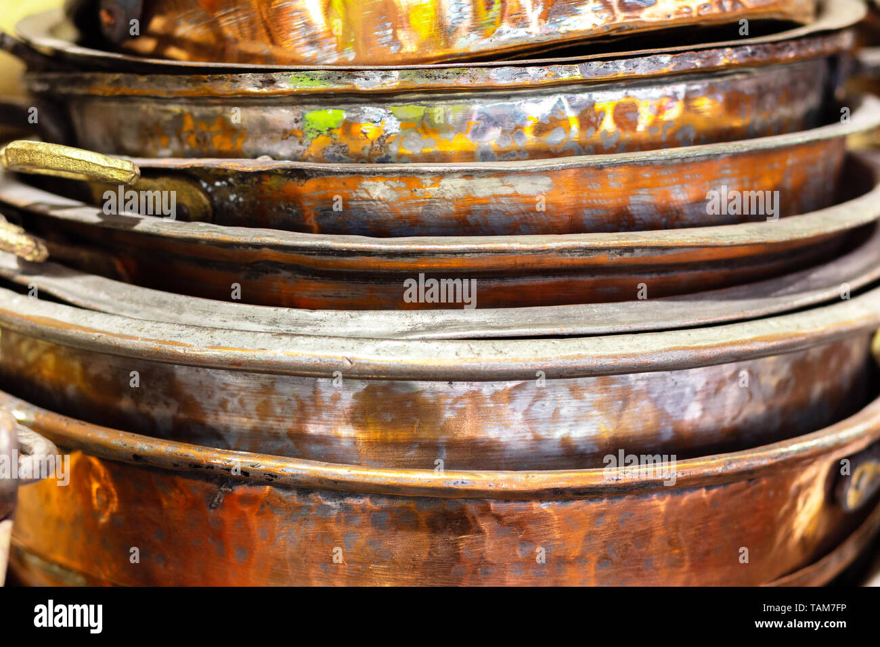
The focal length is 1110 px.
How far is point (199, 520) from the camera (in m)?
0.462
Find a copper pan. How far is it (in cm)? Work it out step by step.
Pixel: (451, 111)
Edges: (32, 93), (833, 93)
Apparent size = 833 − 32 = 801 px
Real size ≈ 34.0 cm
Depth = focal length × real size ÷ apparent size = 1110 × 34.0 ÷ 801 = 47.1 cm
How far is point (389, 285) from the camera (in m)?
0.468
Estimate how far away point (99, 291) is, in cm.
48.4
